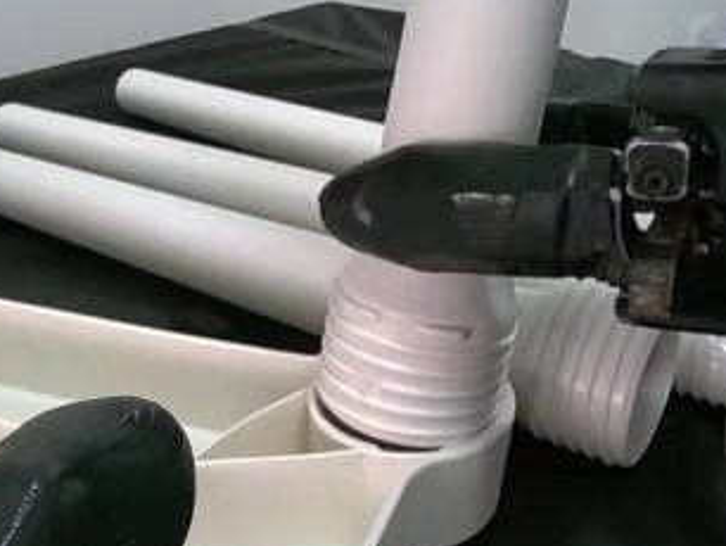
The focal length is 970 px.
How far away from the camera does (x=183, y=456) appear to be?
0.10m

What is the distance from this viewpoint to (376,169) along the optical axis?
212mm

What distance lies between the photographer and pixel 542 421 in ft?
0.91

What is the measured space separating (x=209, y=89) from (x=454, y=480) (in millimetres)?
307

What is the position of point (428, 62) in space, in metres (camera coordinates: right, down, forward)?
(0.015, -0.048, 0.222)

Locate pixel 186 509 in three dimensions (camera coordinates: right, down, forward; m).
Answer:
(-0.018, 0.024, 0.096)

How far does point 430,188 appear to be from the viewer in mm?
203

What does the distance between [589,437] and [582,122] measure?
0.09 m

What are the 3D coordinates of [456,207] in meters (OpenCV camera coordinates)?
(0.019, -0.013, 0.201)

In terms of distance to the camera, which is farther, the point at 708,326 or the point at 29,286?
the point at 29,286

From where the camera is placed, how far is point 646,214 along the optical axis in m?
0.20

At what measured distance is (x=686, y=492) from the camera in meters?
0.28

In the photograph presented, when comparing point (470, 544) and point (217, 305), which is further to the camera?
point (217, 305)

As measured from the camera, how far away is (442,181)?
202 mm

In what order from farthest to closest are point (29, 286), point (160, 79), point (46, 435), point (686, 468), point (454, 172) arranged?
point (160, 79)
point (29, 286)
point (686, 468)
point (454, 172)
point (46, 435)

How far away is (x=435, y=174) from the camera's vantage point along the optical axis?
0.667 feet

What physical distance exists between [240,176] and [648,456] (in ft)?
0.67

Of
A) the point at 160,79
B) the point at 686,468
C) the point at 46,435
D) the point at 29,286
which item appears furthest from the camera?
the point at 160,79

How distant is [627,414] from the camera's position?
25.9cm

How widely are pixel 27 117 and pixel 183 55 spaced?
0.24 m

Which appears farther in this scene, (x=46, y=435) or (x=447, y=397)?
(x=447, y=397)

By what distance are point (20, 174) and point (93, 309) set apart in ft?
0.29

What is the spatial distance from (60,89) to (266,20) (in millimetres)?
223
